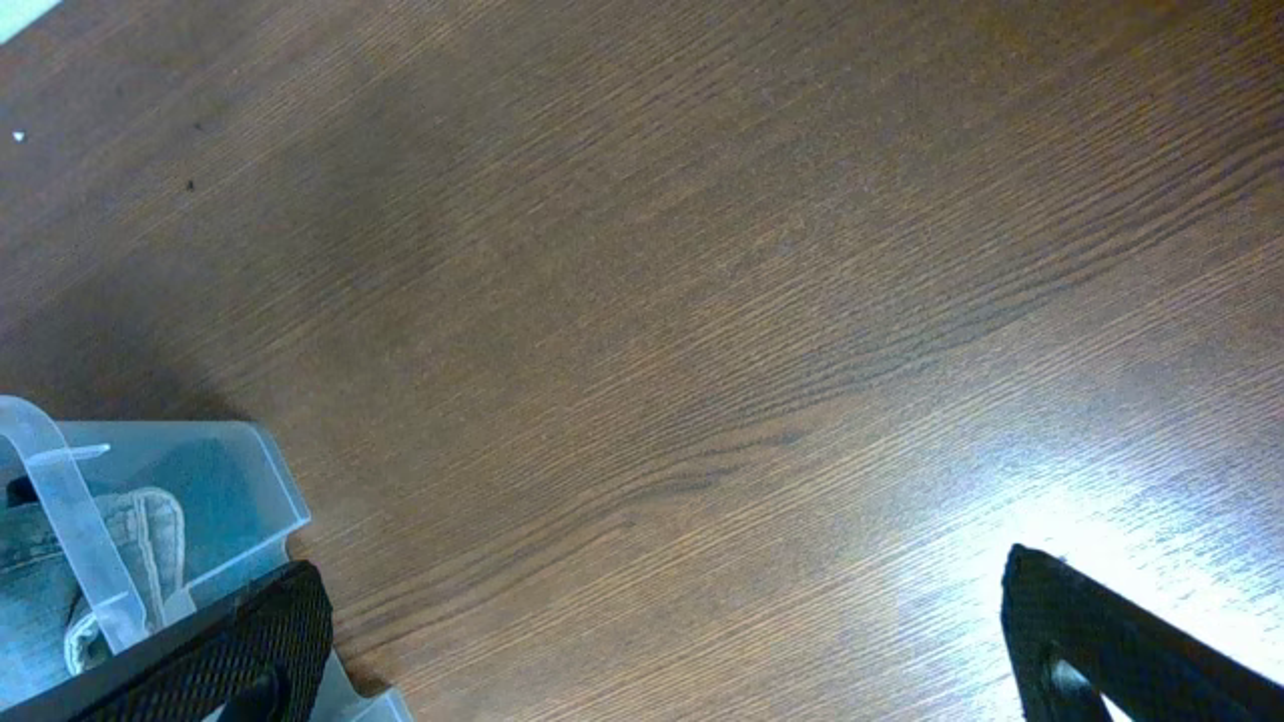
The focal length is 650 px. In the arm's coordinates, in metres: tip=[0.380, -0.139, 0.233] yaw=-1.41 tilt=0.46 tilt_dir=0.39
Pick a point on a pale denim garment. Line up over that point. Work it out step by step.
Pale denim garment: pixel (149, 534)
Going straight down, the gripper lands at: (690, 434)
Gap right in the image ≈ -0.226 m
Gap up in the image ≈ -0.039 m
Image right, in the arm's axes = (cos(yaw), sin(yaw)) = (cos(-1.41), sin(-1.41)) = (0.160, -0.987)
Image up, in the arm's axes = (-sin(yaw), cos(yaw)) = (0.987, 0.160)
Move = gap right × image right + gap up × image up = -0.226 × (0.160, -0.987) + (-0.039) × (0.987, 0.160) = (-0.075, 0.217) m
Goal = tip + move = (0.380, -0.139) + (-0.075, 0.217) = (0.305, 0.078) m
Length of the move = √((-0.075)² + 0.217²) = 0.230 m
Lined up to begin with (within 0.02 m)? 0.230 ≥ 0.02, so no
